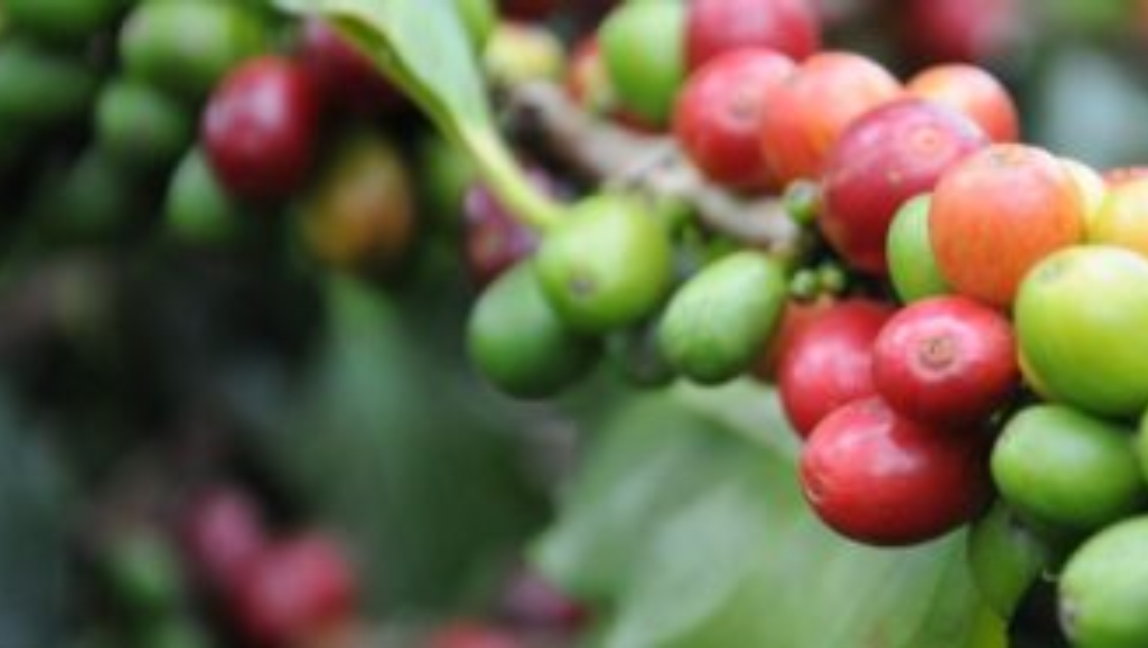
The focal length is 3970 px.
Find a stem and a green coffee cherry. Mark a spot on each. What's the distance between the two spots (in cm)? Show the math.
Stem: pixel (512, 180), depth ~ 37.1 cm
Green coffee cherry: pixel (1104, 331), depth ~ 29.1 cm
Offset across the image ~ 5.2 cm
Depth offset = 37.1 - 29.1 = 8.0 cm
Total distance = sqrt(offset across the image**2 + depth offset**2) = sqrt(5.2**2 + 8.0**2) = 9.5 cm
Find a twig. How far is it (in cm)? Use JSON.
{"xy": [649, 169], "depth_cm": 36.8}
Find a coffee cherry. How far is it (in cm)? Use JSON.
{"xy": [890, 474], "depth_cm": 30.6}
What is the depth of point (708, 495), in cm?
38.4
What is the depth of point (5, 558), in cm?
50.7
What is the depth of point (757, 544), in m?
0.365
